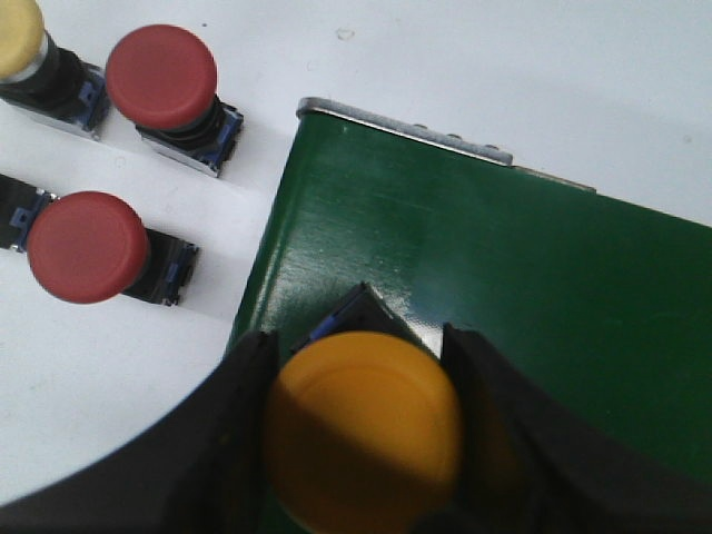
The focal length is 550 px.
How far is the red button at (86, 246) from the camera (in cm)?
18.5
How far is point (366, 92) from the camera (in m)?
0.275
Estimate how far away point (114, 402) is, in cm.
24.9
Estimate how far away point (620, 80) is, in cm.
28.4
